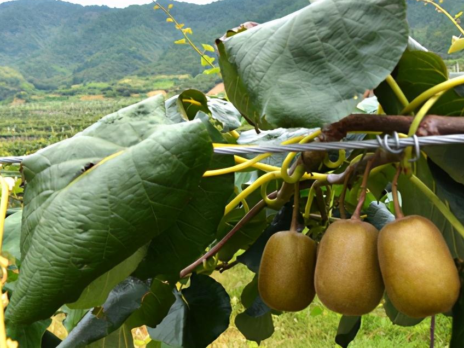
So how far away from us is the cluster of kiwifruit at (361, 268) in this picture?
41.7 cm.

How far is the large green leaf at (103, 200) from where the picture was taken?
38.3 cm.

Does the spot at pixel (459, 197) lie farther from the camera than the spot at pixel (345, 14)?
Yep.

